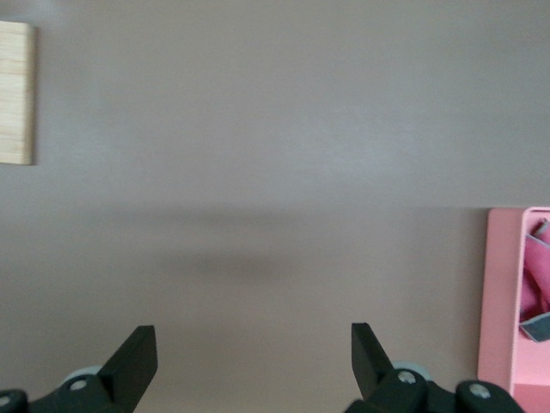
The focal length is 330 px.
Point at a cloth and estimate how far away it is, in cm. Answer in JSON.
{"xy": [536, 289], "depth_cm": 53.3}
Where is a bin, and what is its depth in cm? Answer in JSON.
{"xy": [502, 292], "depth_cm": 49.7}
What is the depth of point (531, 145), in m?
0.533
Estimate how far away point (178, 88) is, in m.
0.566
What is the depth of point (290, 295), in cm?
58.0
